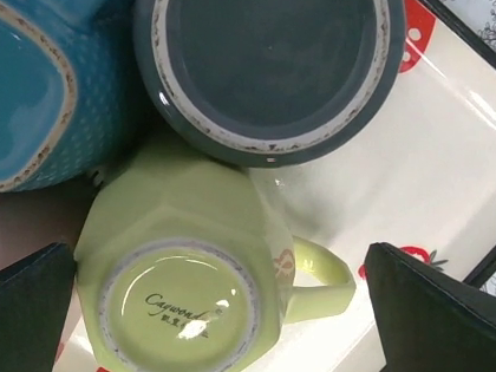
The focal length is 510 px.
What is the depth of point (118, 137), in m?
0.176
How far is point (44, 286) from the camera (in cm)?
12.3
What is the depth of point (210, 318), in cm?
14.7
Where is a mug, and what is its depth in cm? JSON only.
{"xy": [191, 255], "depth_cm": 14.0}
